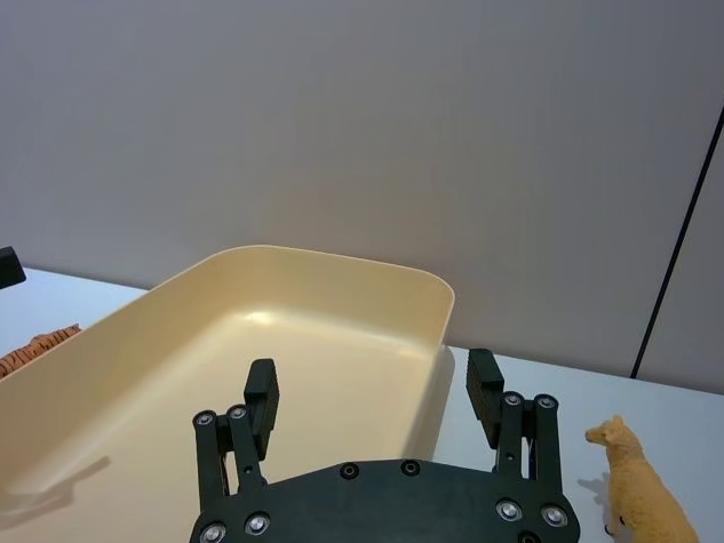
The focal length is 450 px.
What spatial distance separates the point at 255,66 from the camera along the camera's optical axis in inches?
15.86

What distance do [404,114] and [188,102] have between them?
213mm

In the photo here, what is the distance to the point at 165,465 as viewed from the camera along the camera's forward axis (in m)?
0.321

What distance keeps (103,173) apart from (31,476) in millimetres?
324

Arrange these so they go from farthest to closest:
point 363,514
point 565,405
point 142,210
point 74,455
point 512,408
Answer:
point 142,210
point 565,405
point 74,455
point 512,408
point 363,514

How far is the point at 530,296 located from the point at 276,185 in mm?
267

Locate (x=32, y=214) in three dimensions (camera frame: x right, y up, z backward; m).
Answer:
(-0.408, 0.071, -0.553)

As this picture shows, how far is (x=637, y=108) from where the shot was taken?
0.337 m

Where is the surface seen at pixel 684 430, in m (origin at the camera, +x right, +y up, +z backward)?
(0.264, -0.131, -0.363)

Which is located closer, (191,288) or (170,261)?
(191,288)

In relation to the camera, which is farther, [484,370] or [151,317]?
[151,317]

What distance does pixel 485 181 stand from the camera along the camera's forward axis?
0.390 metres

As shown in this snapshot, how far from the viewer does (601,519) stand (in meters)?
0.285

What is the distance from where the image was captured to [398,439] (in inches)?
13.74

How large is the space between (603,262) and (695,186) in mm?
88

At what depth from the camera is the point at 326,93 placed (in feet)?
1.296

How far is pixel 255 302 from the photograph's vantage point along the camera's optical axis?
48.4cm

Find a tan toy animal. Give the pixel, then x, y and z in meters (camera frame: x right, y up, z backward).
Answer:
(637, 501), at (0.150, -0.125, -0.241)
